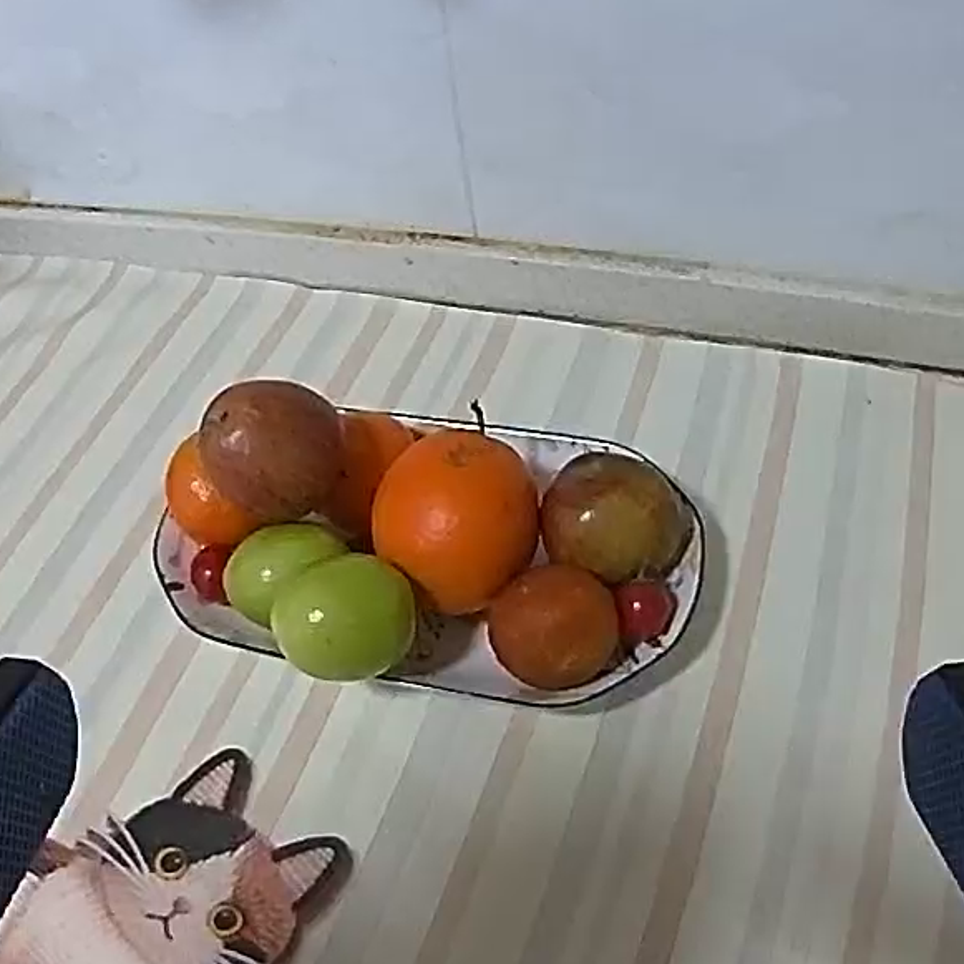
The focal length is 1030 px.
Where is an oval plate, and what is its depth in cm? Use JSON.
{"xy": [667, 646], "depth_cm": 44.1}
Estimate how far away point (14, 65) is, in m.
0.660
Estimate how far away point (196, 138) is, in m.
0.661
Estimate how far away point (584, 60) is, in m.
0.536
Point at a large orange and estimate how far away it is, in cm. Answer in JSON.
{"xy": [457, 521], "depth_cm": 44.7}
